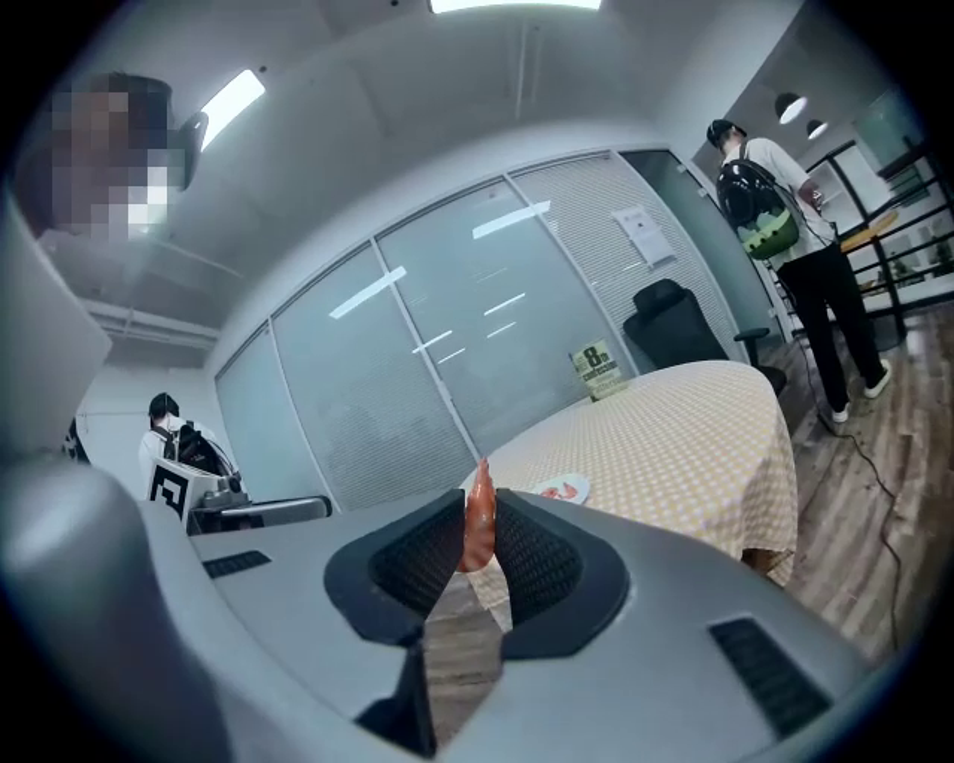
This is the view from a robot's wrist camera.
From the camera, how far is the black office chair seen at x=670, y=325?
~107.6 centimetres
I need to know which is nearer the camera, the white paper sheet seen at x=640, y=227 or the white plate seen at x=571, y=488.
The white plate
